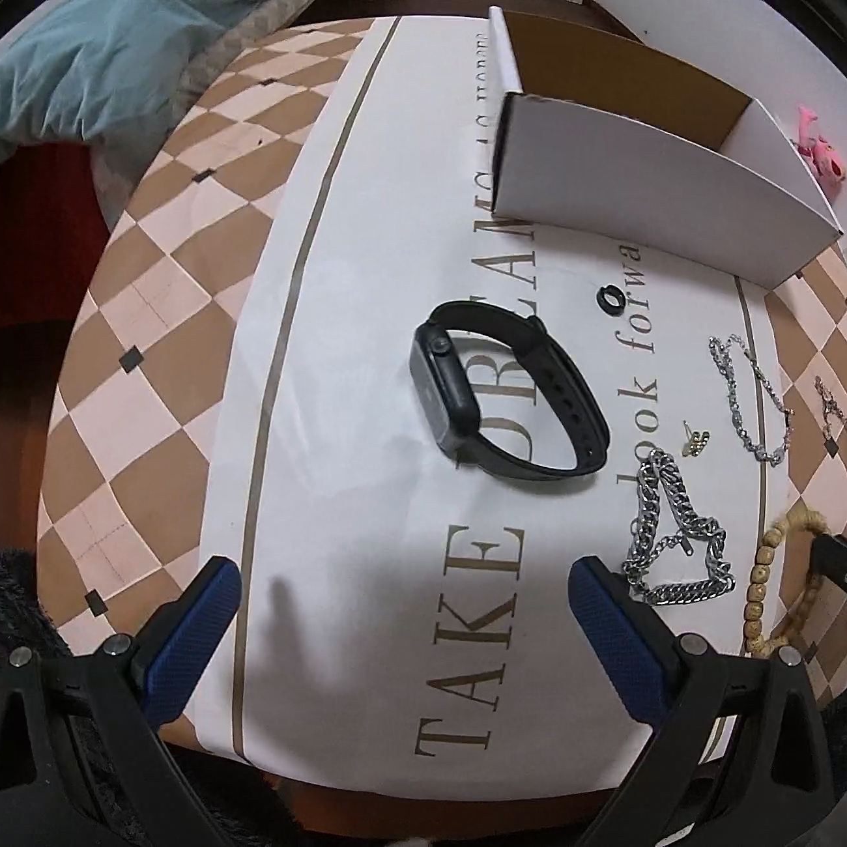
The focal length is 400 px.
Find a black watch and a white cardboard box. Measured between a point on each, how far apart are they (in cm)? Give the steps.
Black watch: at (444, 389), depth ≈ 11.6 cm
White cardboard box: at (618, 139), depth ≈ 9.7 cm
Offset across the image ≈ 11.4 cm
Depth offset = 11.6 - 9.7 = 1.9 cm
Distance = √(offset across the image² + depth offset²) = √(11.4² + 1.9²) = 11.6 cm
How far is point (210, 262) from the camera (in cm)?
16.6
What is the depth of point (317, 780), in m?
0.122
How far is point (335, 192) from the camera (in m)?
0.168
